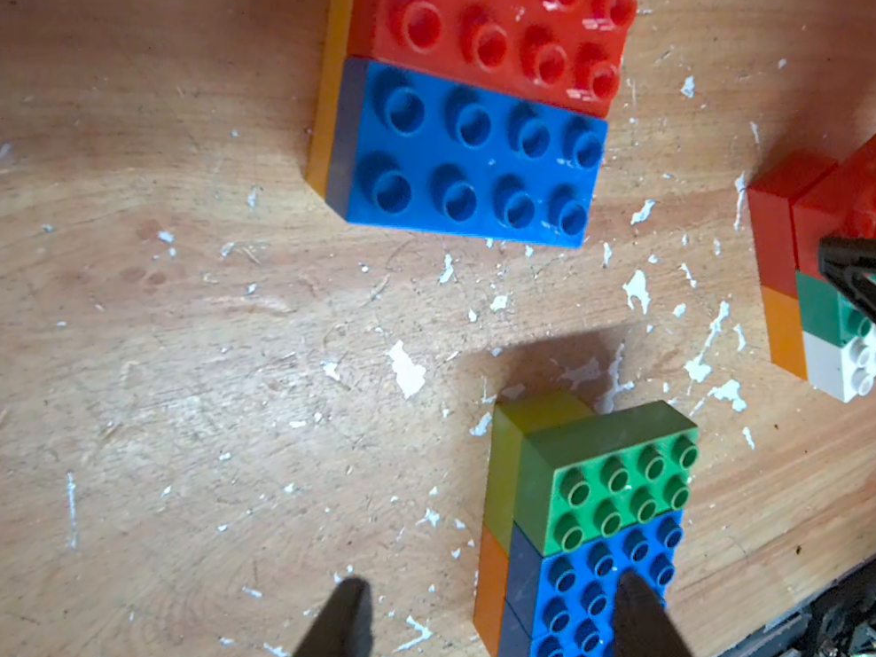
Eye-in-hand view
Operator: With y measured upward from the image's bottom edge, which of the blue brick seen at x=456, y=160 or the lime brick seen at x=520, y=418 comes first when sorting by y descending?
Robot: the blue brick
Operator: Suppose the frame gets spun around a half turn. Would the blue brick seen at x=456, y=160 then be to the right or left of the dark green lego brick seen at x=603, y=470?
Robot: right
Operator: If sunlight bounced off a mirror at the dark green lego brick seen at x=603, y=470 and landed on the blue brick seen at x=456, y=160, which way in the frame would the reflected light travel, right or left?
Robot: left
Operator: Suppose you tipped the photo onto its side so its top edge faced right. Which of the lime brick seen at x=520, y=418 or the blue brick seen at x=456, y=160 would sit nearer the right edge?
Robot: the blue brick
